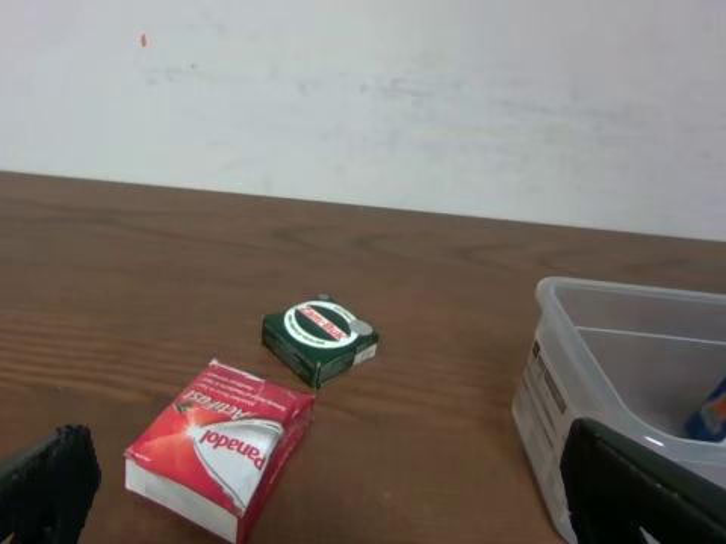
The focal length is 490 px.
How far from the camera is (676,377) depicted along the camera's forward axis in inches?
14.11

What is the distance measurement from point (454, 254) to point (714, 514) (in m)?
0.491

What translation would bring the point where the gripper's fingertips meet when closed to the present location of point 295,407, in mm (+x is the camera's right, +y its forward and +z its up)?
(-29, 182, -43)

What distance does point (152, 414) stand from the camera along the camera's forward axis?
0.299m

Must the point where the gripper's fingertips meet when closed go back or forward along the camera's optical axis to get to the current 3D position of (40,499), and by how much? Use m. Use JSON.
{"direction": "back", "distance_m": 0.022}

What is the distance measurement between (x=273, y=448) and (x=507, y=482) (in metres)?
0.145

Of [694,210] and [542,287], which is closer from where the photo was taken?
[542,287]

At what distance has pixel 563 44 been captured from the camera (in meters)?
0.541

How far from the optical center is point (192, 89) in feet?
1.775

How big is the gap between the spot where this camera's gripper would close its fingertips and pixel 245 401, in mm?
191

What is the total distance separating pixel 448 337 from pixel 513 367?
0.055m

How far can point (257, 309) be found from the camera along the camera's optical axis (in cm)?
41.2

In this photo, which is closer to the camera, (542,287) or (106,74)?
(542,287)

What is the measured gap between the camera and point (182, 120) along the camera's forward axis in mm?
557

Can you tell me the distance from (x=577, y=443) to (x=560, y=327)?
0.196 meters

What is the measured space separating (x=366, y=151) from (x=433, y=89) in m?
0.101

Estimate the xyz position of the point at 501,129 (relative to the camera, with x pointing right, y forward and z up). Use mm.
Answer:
(159, 586, 166)

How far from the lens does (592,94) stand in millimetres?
571

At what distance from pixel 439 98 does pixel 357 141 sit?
0.337 feet

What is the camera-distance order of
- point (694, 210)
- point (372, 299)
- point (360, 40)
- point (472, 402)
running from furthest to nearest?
1. point (694, 210)
2. point (360, 40)
3. point (372, 299)
4. point (472, 402)

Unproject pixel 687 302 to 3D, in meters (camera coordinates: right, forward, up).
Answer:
(0.204, 0.327, -0.020)

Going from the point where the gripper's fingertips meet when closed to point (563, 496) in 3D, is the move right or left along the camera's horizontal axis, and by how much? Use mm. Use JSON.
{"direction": "right", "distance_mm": 43}

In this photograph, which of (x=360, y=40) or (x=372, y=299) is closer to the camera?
(x=372, y=299)

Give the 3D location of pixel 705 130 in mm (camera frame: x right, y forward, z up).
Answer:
(395, 602, 164)

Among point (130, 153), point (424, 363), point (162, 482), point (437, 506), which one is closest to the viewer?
point (162, 482)

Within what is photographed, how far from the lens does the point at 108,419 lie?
0.290 m

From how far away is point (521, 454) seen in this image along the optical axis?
32.2cm
